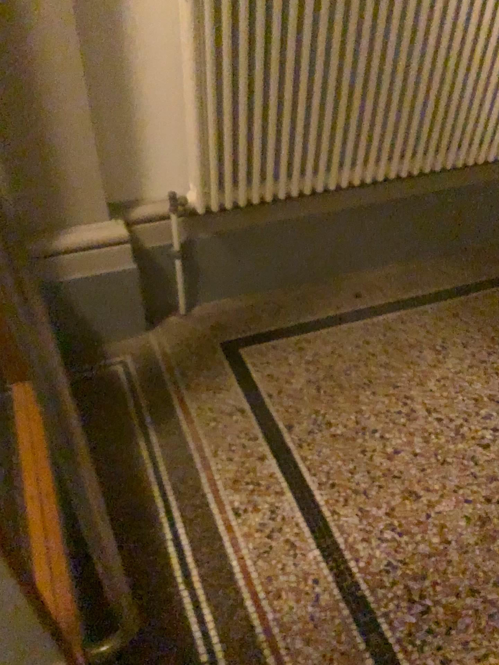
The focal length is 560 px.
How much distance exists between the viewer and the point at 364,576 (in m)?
1.33

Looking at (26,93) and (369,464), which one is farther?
(369,464)

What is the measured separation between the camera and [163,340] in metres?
1.94

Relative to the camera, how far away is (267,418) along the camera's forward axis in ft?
5.54

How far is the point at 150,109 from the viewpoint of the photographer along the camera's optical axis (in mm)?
1629

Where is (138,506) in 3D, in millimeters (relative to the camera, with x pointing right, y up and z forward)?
(-287, -470, 1449)

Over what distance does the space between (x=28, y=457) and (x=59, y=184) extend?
0.85 m

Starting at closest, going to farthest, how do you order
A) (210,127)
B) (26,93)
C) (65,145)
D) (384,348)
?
(26,93) < (65,145) < (210,127) < (384,348)

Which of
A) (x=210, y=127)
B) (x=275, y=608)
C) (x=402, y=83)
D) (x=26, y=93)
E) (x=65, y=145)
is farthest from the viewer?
(x=402, y=83)

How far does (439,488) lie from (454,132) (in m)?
1.20

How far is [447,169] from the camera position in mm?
2037

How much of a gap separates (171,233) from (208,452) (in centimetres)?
73

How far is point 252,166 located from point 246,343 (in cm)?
59

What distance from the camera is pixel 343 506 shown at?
1.47 metres

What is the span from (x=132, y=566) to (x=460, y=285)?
5.26 ft

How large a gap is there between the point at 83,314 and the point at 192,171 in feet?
1.90

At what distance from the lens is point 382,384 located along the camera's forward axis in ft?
5.91

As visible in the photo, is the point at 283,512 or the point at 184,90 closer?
the point at 283,512

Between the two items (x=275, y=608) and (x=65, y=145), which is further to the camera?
(x=65, y=145)

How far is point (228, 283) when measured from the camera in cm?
206

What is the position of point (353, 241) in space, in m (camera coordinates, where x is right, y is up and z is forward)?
(0.41, 0.33, 2.17)

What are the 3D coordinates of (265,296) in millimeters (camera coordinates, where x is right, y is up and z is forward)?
(63, 111, 2125)

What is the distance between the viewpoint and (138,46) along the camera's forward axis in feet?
4.93
